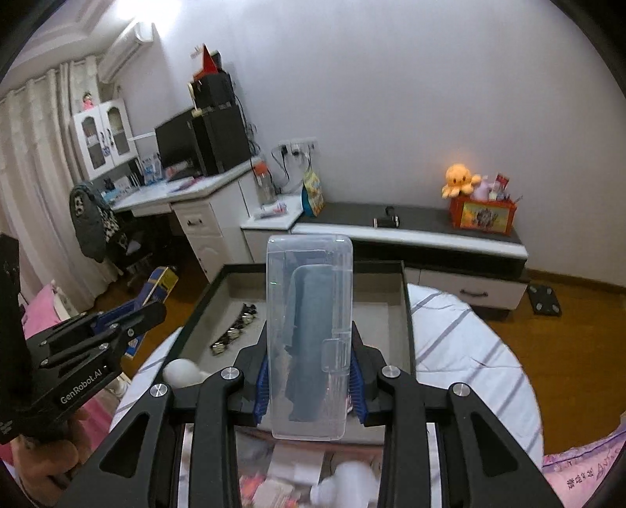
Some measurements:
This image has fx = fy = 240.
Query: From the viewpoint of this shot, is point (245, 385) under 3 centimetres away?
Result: no
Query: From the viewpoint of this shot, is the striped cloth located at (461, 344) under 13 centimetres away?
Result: no
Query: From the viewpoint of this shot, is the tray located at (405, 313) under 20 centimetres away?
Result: no
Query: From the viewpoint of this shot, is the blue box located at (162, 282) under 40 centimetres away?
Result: yes
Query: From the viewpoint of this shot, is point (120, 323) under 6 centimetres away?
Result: no
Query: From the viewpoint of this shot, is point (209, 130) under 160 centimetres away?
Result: yes
